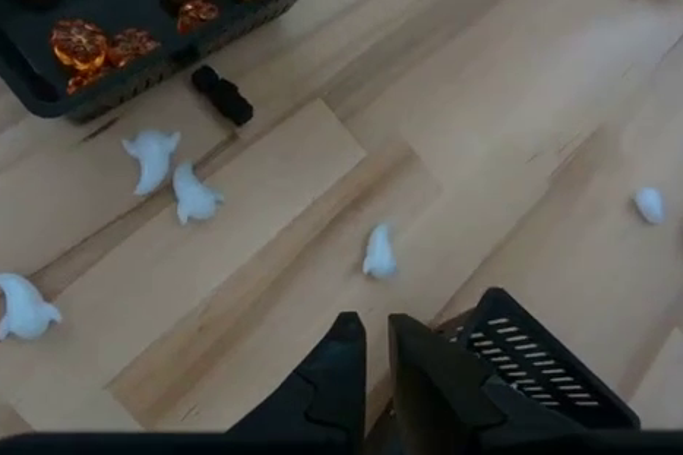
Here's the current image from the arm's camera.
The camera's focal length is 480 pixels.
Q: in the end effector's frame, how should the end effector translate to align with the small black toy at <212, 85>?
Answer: About 0.07 m left and 0.05 m up.
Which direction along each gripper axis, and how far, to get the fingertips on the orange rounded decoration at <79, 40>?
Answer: You'd move 0.13 m left, 0.07 m up and 0.14 m forward.
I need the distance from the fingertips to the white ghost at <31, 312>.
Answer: It's 0.16 m.
